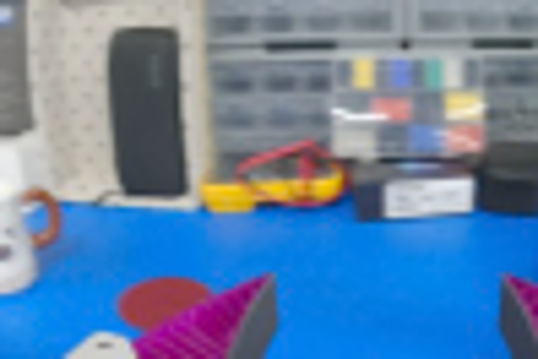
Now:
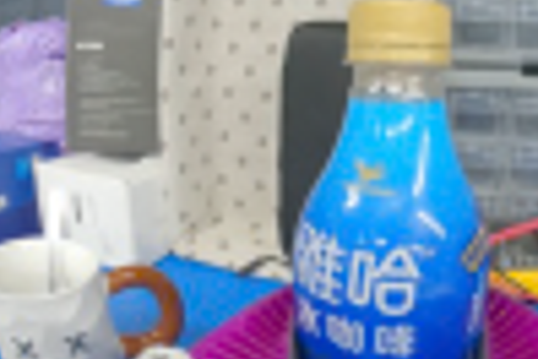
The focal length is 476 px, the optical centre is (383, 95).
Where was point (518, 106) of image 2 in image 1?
[264, 72]
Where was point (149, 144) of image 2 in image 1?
[26, 122]
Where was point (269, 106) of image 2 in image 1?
[101, 86]
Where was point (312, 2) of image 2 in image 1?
[124, 13]
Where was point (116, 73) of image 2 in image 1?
[0, 74]
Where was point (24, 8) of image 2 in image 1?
out of view
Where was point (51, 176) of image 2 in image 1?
out of view
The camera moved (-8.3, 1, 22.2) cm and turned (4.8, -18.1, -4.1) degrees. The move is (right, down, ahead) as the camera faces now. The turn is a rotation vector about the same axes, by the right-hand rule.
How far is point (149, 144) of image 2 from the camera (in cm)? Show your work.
Same point in image 1: (26, 122)
Lens distortion: too large to triangulate
Estimated depth ≈ 48.5 cm
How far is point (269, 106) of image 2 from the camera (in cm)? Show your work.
Same point in image 1: (101, 86)
Lens distortion: too large to triangulate
Estimated depth ≈ 48.1 cm
